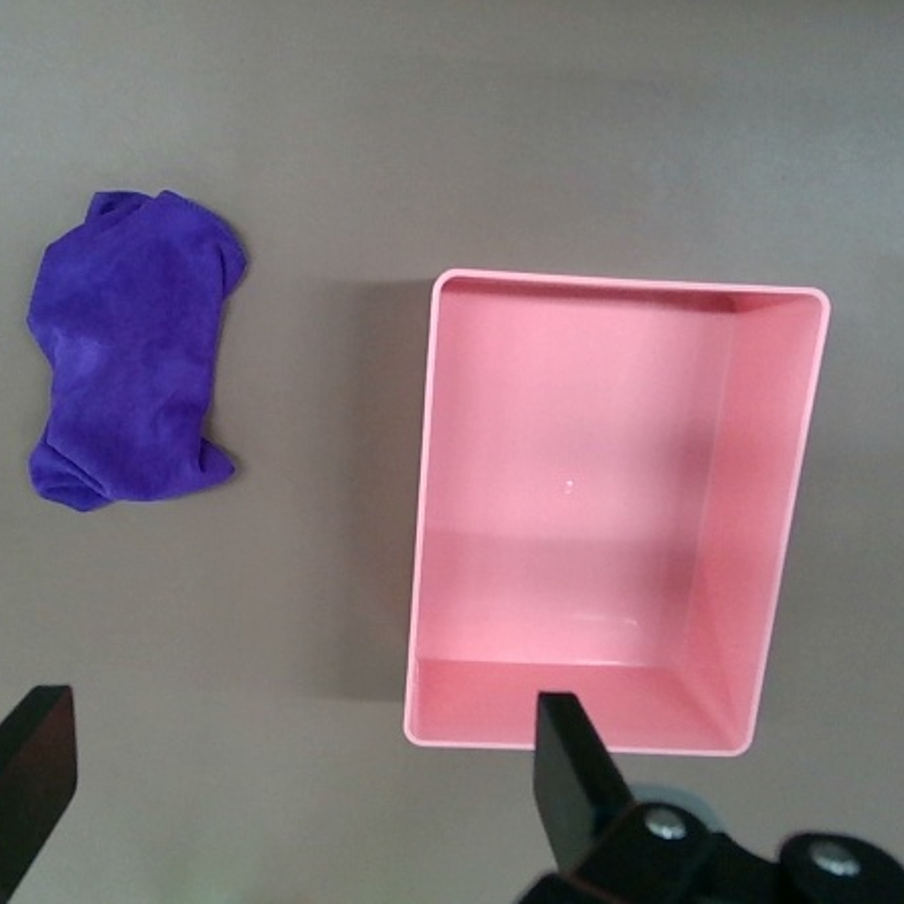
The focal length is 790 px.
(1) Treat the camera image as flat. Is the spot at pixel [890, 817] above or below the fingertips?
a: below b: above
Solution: a
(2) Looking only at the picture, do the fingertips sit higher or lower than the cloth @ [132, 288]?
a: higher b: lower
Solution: b
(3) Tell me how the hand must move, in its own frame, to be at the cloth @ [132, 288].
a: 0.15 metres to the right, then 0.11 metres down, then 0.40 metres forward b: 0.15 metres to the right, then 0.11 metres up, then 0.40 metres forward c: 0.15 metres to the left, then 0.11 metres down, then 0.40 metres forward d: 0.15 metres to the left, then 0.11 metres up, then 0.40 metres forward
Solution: d
